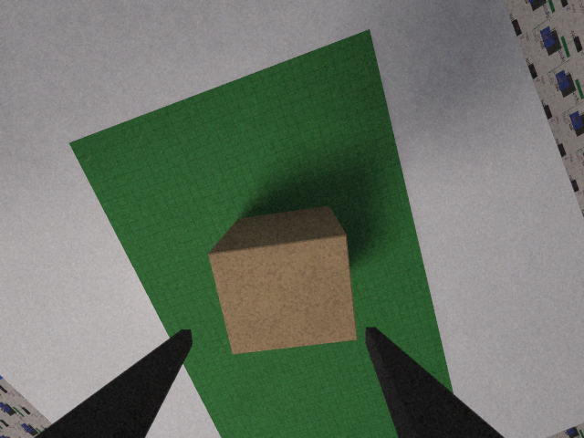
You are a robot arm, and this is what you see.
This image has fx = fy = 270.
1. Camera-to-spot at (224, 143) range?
Estimated at 9.7 inches.
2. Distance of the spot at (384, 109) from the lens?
Looks like 9.3 inches.
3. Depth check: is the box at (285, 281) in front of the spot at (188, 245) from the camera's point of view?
Yes.
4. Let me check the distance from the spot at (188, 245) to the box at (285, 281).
My estimate is 5.4 inches.
